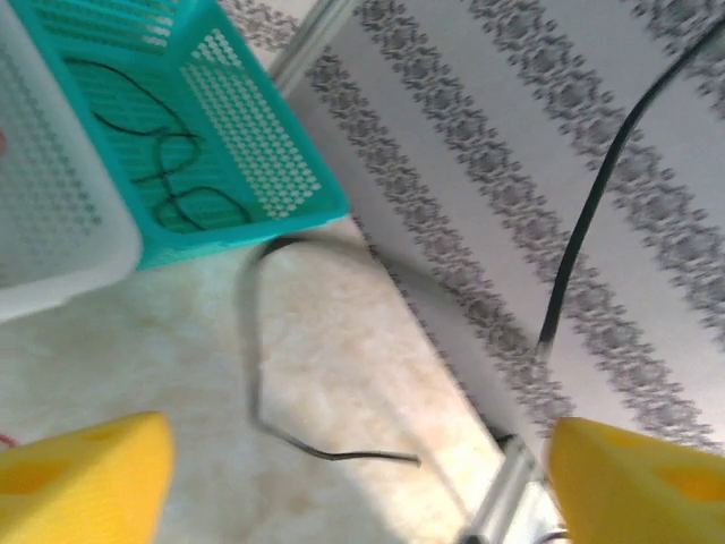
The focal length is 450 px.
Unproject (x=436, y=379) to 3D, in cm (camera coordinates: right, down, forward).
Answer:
(11.7, 14.8, 64.0)

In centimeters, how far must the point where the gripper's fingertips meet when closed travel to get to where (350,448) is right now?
40.2

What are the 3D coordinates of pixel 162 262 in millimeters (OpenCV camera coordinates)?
(-172, -12, 397)

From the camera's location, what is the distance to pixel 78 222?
311 millimetres

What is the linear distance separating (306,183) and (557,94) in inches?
13.83

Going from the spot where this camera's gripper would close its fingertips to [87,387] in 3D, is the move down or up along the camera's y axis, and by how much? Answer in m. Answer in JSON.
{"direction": "down", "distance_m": 0.049}

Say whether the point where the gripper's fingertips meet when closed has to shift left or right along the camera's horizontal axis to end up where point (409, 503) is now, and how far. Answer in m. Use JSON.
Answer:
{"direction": "right", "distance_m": 0.059}

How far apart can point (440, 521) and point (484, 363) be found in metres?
0.275

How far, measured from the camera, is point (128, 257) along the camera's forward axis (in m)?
0.290

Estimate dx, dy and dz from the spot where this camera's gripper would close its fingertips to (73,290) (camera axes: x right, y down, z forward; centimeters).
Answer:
(-16.4, -2.6, 16.1)

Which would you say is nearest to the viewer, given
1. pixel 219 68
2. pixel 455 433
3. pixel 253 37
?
pixel 219 68

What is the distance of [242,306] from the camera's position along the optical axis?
1.545ft

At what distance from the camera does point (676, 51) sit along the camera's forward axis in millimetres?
504

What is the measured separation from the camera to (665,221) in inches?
21.34

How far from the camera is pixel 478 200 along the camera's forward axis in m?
0.666

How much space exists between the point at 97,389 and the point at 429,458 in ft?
1.244

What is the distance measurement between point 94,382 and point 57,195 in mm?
141

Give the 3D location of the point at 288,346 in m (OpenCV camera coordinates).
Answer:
(-0.072, 0.077, 0.485)

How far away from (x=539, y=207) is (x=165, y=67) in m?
0.537

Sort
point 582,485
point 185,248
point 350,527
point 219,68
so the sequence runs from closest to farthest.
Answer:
point 582,485 < point 185,248 < point 350,527 < point 219,68

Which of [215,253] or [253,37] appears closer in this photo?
[215,253]

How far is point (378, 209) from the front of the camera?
0.763m

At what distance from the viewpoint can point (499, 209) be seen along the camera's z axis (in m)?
0.652

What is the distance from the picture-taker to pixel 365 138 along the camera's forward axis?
75.1 centimetres

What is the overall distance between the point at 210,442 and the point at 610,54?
0.619 meters

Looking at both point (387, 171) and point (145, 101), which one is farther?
point (387, 171)
